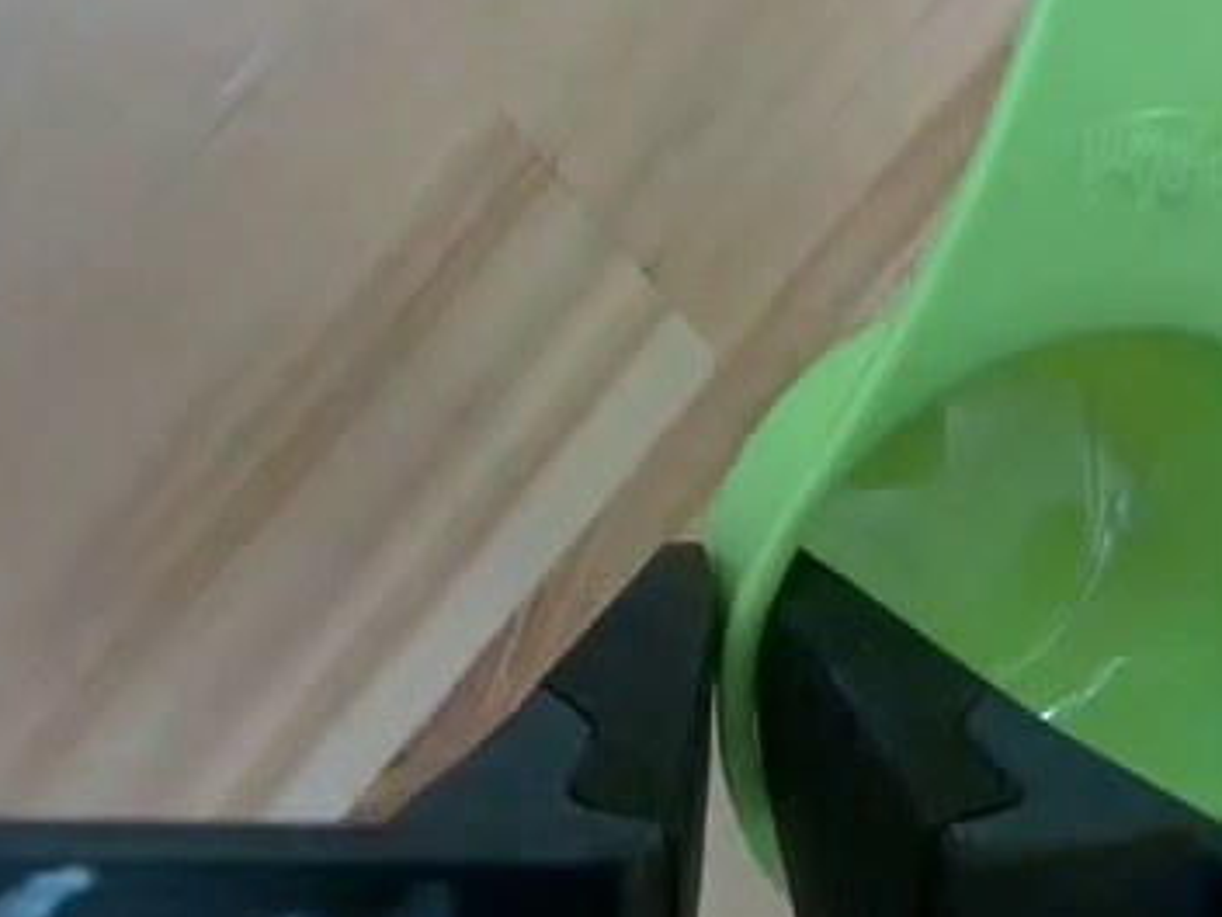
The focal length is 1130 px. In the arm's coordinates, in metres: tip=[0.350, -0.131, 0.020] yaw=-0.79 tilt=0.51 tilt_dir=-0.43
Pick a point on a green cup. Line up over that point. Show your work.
Green cup: pixel (1185, 567)
Spot straight below the gripper: (610, 524)
Gap right in the image ≈ 0.039 m
Gap up in the image ≈ 0.002 m
Image right, in the arm's axes = (cos(yaw), sin(yaw)) = (cos(-0.79), sin(-0.79)) = (0.704, -0.710)
Image up, in the arm's axes = (-sin(yaw), cos(yaw)) = (0.710, 0.704)
Move = gap right × image right + gap up × image up = 0.039 × (0.704, -0.710) + 0.002 × (0.710, 0.704) = (0.029, -0.026) m
Goal = tip + move = (0.350, -0.131) + (0.029, -0.026) = (0.379, -0.157) m
Length of the move = √(0.029² + (-0.026)²) = 0.039 m
Lined up before moving (within 0.02 m)? 0.039 ≥ 0.02, so no
